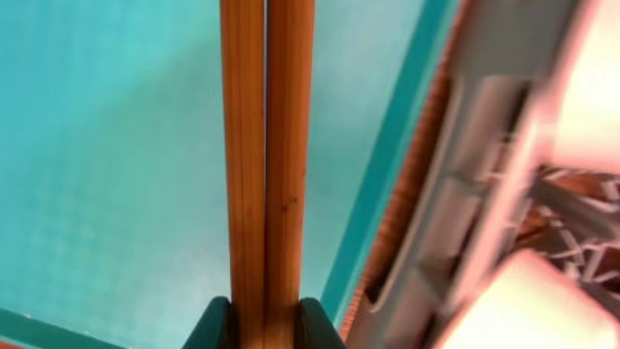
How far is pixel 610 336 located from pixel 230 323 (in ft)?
0.61

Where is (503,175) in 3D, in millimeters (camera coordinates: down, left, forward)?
(0, -75, 178)

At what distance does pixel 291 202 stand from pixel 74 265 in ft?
0.93

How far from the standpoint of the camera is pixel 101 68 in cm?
26.3

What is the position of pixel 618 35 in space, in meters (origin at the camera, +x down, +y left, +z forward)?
(-0.044, -0.096, 0.145)

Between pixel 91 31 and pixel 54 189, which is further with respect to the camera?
pixel 54 189

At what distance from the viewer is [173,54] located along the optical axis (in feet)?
0.86

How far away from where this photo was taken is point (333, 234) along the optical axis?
0.947 feet

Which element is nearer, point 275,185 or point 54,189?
point 275,185

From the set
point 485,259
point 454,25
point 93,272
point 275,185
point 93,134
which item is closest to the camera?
point 275,185

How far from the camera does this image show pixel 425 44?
0.831 feet

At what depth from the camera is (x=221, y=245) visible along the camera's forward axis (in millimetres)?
292

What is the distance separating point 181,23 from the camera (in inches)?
10.11

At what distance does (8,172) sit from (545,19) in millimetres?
327

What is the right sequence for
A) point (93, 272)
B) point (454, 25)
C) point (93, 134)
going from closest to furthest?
1. point (454, 25)
2. point (93, 134)
3. point (93, 272)

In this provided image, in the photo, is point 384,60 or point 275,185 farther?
point 384,60

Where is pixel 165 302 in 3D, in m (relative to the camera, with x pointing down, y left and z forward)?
(0.093, 0.105, 0.304)

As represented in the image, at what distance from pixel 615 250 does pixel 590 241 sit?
1.03 inches

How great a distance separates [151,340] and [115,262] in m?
0.07

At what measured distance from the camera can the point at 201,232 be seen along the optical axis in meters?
0.29

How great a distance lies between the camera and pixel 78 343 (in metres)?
0.31

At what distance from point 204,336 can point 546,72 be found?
15.2cm

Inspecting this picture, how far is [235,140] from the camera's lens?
75mm
